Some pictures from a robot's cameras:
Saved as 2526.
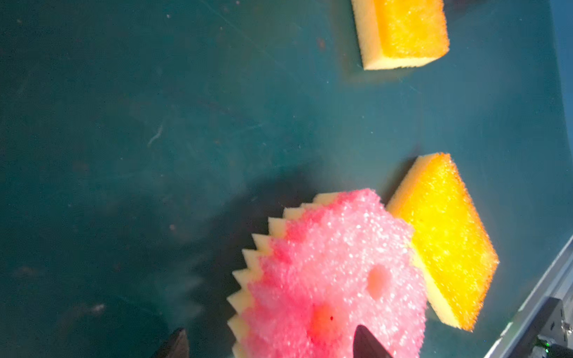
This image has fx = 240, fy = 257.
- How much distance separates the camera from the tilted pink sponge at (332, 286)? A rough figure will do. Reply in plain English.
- It's roughly 10 cm from the lens.
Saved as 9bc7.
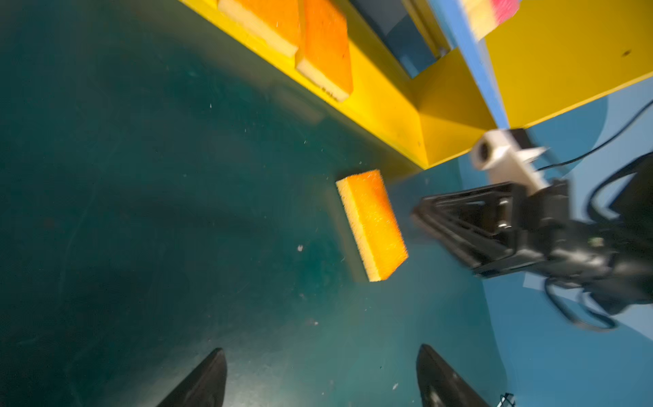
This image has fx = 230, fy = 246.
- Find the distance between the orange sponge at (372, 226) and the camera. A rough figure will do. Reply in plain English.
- 25 cm.
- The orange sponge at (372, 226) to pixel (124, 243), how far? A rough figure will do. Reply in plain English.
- approx 20 cm
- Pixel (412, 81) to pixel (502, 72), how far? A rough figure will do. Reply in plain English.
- About 15 cm apart.
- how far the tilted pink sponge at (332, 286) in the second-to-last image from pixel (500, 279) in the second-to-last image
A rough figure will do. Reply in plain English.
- I get 27 cm.
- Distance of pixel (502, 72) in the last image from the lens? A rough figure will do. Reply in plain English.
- About 37 cm.
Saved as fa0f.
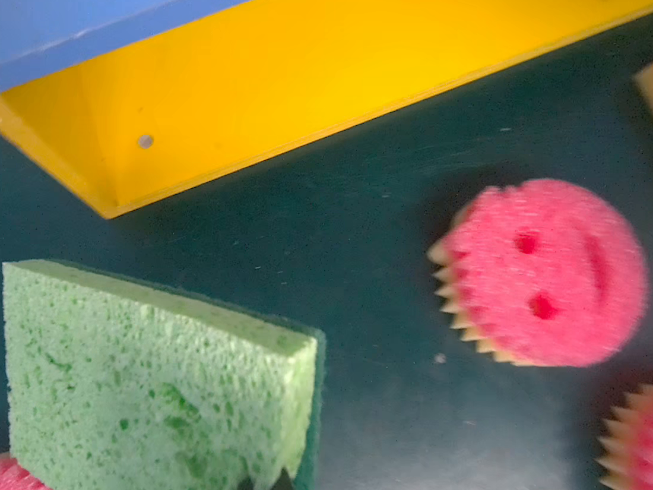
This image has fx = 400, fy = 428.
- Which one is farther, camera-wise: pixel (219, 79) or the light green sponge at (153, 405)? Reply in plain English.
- Pixel (219, 79) is further away.
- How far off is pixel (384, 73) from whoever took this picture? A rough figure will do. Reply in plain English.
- Roughly 29 cm from the viewpoint.
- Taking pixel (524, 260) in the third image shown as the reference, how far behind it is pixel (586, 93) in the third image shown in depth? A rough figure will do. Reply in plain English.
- About 8 cm.
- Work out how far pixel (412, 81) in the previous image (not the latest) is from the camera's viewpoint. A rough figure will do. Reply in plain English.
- 47 cm or so.
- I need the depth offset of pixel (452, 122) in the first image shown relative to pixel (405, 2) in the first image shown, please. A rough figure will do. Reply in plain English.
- 6 cm.
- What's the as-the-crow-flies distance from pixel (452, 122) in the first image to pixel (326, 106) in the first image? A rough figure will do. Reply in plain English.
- It's about 14 cm.
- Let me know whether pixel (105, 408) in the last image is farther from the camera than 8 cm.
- yep
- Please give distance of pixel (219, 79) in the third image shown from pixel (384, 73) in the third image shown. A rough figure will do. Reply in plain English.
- My estimate is 12 cm.
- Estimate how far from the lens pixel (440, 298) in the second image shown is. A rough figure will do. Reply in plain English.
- Somewhere near 38 cm.
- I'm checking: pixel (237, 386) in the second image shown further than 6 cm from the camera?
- yep
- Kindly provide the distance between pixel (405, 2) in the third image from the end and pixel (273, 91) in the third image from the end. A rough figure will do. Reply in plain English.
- The distance is about 10 cm.
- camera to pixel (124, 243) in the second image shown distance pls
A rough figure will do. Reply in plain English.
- I'd estimate 12 cm.
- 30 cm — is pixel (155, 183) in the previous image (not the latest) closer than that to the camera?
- yep
